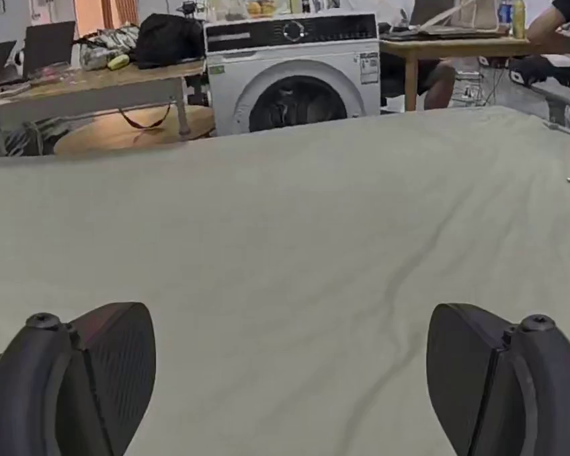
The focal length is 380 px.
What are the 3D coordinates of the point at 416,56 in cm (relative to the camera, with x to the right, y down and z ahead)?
(45.1, -56.2, 114.7)

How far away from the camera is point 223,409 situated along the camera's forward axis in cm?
29.9

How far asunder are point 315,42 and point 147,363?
1.21 m

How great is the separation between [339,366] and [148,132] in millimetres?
1436

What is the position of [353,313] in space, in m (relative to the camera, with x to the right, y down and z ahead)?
(0.068, 0.088, 0.381)

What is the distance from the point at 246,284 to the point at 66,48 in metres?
1.47

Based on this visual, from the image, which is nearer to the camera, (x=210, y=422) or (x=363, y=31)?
(x=210, y=422)

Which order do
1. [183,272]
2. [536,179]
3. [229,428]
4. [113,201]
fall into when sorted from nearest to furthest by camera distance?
[229,428]
[183,272]
[536,179]
[113,201]

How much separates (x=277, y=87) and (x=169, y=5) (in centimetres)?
515.5

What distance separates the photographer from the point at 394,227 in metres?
0.51

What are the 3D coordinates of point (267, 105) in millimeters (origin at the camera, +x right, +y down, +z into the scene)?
(-62, -414, 1246)

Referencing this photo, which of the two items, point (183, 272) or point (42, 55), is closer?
point (183, 272)

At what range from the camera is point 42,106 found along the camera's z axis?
1.05 meters

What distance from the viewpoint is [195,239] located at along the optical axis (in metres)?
0.52

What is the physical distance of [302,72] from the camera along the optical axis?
1173 mm

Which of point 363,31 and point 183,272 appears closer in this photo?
point 183,272

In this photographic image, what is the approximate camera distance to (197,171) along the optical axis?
2.453ft

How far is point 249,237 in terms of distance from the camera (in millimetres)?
519

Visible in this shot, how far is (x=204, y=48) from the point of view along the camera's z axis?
111.0 centimetres

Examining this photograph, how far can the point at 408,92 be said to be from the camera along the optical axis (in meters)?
1.28

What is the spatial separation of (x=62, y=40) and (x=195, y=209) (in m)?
1.25

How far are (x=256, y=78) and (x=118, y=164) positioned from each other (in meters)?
0.57

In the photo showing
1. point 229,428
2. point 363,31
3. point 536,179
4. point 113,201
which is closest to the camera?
point 229,428
